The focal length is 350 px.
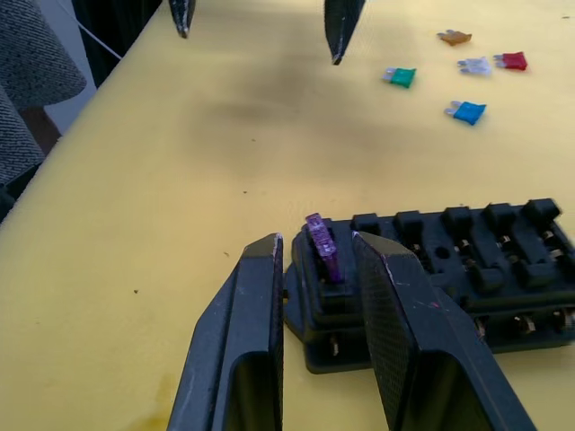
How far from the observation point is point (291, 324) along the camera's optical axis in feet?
0.401

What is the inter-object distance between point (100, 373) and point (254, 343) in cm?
8.6

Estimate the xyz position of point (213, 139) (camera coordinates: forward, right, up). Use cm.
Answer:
(19.2, -4.1, 4.0)

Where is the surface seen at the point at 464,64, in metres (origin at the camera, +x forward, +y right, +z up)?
(0.247, 0.124, 0.105)

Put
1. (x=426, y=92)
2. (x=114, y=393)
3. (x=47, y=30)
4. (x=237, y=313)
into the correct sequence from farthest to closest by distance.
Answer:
(x=47, y=30) → (x=426, y=92) → (x=114, y=393) → (x=237, y=313)

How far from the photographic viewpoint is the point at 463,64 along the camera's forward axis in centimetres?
24.7

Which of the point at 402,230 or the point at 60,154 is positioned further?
the point at 60,154

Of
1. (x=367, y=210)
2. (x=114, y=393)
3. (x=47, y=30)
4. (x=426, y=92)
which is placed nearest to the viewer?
(x=114, y=393)

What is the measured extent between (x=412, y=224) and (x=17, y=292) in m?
0.153

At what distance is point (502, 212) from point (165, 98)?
191 mm

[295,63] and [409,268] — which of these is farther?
[295,63]

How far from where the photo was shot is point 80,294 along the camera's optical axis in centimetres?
13.5

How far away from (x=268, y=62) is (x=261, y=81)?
2.4 centimetres

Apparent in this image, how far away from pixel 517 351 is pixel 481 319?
0.97 inches

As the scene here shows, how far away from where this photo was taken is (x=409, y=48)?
0.260m

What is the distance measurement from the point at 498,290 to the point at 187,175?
5.52 inches

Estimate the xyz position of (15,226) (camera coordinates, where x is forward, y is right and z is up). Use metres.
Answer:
(0.156, -0.122, -0.006)

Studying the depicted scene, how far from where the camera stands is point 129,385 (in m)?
0.115

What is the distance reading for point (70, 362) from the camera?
0.119 meters

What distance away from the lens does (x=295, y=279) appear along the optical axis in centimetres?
12.7

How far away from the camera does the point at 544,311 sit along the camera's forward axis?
0.121 meters

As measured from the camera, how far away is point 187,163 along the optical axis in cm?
18.0

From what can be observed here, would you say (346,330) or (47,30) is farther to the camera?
(47,30)
